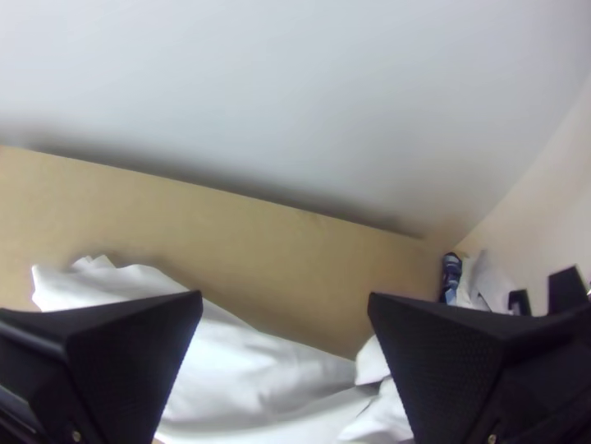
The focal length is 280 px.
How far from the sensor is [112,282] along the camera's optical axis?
24.6cm

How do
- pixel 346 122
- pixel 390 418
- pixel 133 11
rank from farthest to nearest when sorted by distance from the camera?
pixel 346 122 > pixel 133 11 > pixel 390 418

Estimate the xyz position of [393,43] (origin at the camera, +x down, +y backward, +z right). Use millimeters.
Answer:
(-357, -462, 200)

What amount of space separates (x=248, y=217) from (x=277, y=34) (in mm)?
333

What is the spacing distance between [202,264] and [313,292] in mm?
157

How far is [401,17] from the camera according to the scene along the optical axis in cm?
42.2

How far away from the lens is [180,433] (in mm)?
186

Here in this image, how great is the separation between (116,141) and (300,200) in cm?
47.3

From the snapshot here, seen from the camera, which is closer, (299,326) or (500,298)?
(299,326)

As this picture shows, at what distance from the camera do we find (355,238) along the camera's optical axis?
0.532 metres

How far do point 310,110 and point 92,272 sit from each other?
1.595 ft

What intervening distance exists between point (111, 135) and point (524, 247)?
1343 millimetres

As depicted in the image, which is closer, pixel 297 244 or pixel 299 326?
pixel 299 326

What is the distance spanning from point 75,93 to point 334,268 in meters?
0.612

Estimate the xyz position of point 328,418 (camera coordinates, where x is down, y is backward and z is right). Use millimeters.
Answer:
(194, -231, 35)

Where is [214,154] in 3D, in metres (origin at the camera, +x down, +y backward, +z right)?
(-0.146, -0.586, -0.174)

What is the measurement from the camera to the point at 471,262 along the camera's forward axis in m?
0.569

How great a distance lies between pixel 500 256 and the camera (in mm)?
914

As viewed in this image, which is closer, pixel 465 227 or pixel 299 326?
pixel 299 326

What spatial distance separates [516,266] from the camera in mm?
841

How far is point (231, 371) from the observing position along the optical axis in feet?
0.826

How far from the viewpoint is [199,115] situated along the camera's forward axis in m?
0.512

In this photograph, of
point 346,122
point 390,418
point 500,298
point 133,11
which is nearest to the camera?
point 390,418
